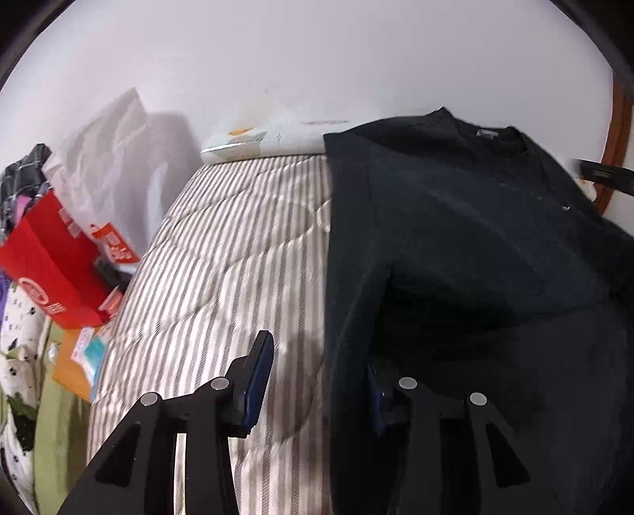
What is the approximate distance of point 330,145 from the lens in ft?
0.859

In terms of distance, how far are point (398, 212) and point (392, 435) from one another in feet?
0.512

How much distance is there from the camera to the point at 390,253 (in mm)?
148

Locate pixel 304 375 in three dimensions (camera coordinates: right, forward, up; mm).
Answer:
(-4, 130, -58)

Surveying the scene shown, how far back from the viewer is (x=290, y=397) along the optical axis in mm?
122

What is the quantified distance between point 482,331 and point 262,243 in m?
0.179

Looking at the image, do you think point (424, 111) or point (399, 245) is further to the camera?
point (424, 111)

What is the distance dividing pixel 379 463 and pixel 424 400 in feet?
0.155

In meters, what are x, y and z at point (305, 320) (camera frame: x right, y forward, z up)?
(-0.004, 0.153, -0.030)

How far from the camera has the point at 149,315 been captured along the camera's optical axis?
15.9 cm

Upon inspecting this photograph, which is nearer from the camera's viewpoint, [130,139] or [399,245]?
[399,245]

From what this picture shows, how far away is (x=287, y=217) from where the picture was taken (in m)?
0.221

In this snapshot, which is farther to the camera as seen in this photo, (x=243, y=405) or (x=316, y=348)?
(x=316, y=348)

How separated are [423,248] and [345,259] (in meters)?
0.054

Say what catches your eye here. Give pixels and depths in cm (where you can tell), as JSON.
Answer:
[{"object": "white plastic bag", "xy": [111, 159]}, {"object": "striped quilted bed", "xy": [246, 254], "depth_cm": 19.3}, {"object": "red bag", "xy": [63, 258]}, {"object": "white pillow", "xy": [270, 139], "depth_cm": 28.7}, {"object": "black T-shirt", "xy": [468, 238]}]

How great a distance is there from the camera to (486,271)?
0.138 m

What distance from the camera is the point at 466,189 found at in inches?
8.23

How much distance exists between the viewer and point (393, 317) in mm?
137
